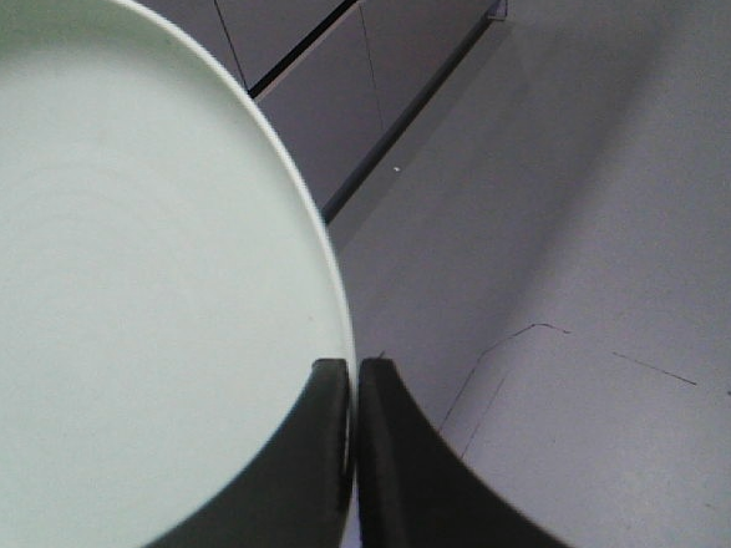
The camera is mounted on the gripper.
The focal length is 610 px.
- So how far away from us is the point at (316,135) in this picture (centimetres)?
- Around 133.6 centimetres.
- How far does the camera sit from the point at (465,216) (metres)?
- Around 1.493 metres.
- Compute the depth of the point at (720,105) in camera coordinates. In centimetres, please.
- Around 156.1 centimetres.
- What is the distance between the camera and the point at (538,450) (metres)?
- Around 1.078 metres.
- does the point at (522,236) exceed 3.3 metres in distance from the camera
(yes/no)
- No.
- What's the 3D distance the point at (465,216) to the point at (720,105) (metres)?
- Around 0.715 metres.
